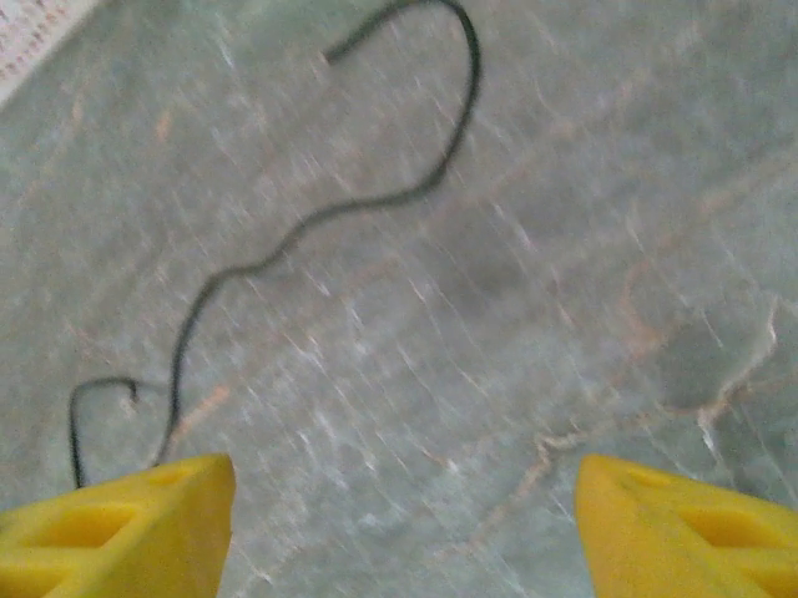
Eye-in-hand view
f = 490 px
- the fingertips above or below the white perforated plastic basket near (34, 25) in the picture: below
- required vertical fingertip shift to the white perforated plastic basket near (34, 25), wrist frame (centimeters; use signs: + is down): -9.4
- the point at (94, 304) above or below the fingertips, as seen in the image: above
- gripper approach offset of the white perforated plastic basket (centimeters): 31.5
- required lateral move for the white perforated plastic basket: left
